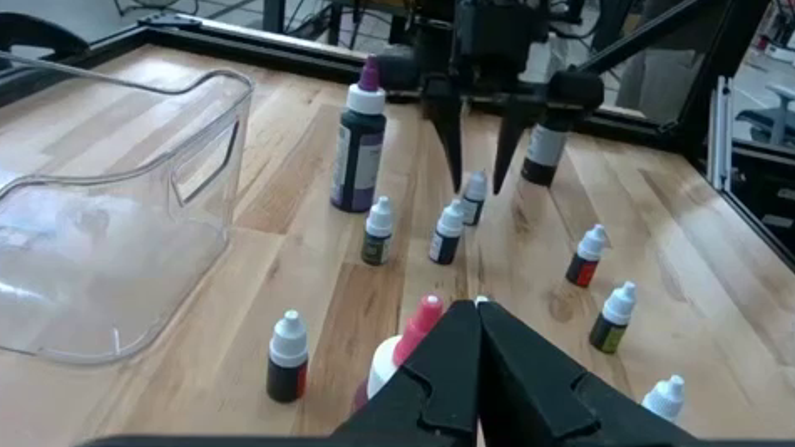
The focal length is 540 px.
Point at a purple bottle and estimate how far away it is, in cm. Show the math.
Pixel: (360, 133)
Edge pixels: (349, 211), (373, 56)
Apparent span = sqrt((373 - 349)**2 + (211 - 56)**2) = 157 px
Physical span ~ 11.9 cm
Depth = focal length * physical span / apparent span = 540 * 11.9 / 157 = 40.9 cm
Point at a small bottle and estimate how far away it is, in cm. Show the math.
Pixel: (610, 325)
Edge pixels: (599, 350), (629, 281)
Apparent span = sqrt((629 - 599)**2 + (350 - 281)**2) = 75 px
Physical span ~ 4.8 cm
Depth = focal length * physical span / apparent span = 540 * 4.8 / 75 = 34.6 cm
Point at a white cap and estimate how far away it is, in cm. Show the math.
Pixel: (290, 332)
Edge pixels: (288, 312), (288, 367)
Apparent span = 367 - 312 = 55 px
Physical span ~ 2.6 cm
Depth = focal length * physical span / apparent span = 540 * 2.6 / 55 = 25.5 cm
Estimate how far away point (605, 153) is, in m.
0.683
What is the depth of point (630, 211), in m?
0.541
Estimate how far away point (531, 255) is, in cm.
43.0
